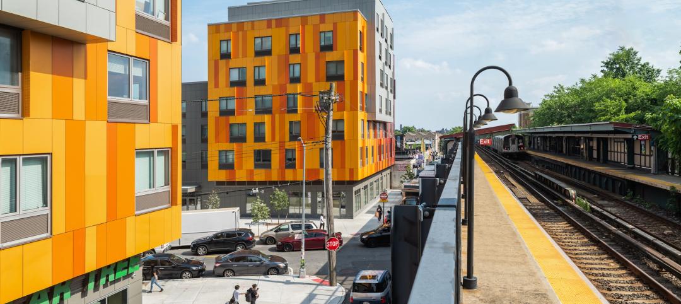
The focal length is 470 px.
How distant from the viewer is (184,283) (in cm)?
2558

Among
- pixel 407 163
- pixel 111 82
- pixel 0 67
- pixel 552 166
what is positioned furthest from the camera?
pixel 407 163

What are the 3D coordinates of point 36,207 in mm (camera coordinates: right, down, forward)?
(-6876, 1264, 10664)

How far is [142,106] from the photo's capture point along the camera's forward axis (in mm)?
13906

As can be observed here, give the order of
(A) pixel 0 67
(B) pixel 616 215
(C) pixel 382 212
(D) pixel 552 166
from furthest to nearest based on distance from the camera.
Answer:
(D) pixel 552 166 → (C) pixel 382 212 → (B) pixel 616 215 → (A) pixel 0 67

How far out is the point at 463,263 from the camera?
12.2m

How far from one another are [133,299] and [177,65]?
7641 mm

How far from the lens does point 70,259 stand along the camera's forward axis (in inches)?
451

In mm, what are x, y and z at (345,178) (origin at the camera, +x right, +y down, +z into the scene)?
(527, 2636, 46312)

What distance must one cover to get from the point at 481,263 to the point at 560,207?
2041 cm

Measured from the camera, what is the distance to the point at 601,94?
65.0 m

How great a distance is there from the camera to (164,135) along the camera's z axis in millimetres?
14695

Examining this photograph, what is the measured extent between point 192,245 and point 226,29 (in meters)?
25.0

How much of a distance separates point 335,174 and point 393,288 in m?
41.4

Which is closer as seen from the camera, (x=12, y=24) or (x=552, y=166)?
(x=12, y=24)

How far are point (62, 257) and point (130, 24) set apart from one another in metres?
6.46

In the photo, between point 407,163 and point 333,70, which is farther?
point 407,163

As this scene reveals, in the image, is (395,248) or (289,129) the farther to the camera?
(289,129)

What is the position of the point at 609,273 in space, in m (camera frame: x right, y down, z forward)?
(8.22, 3.71, 14.39)

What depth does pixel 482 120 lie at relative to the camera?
18.9 meters

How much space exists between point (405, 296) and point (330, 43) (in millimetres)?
43647

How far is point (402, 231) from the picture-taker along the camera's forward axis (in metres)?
5.23

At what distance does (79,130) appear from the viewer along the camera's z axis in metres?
11.7
